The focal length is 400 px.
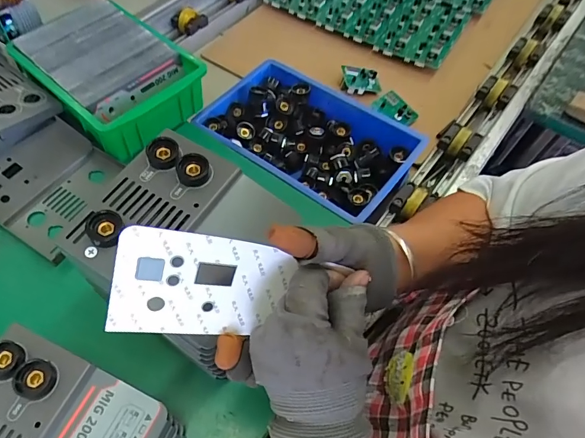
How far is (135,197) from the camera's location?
0.359 metres

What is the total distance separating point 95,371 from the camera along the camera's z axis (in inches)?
12.61

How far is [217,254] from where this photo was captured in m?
0.243

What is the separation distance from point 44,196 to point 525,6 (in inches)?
45.36

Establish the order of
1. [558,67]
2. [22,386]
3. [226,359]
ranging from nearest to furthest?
[226,359]
[22,386]
[558,67]

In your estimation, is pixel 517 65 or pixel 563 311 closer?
pixel 563 311

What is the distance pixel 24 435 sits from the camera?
0.944 ft

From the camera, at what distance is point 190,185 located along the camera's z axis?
1.200 feet

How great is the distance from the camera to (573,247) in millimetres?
225

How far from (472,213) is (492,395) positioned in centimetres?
17.9

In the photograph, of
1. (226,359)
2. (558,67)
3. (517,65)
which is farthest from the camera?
(517,65)

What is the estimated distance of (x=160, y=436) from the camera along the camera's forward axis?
1.047 feet

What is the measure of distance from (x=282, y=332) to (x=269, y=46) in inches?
30.58

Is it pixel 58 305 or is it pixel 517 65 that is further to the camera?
pixel 517 65

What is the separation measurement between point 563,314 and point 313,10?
0.823 metres

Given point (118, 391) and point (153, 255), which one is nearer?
point (153, 255)

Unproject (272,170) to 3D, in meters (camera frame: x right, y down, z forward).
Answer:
(-0.031, -0.066, 0.566)

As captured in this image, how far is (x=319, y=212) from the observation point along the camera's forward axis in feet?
1.759

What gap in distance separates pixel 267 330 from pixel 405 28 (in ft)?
2.711

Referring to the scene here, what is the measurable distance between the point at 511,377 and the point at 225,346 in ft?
0.570

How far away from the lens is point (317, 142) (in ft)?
2.184

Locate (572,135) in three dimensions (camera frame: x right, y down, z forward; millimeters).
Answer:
(429, -127, 689)

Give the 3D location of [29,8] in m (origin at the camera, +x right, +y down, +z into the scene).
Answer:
(-0.405, -0.322, 0.604)
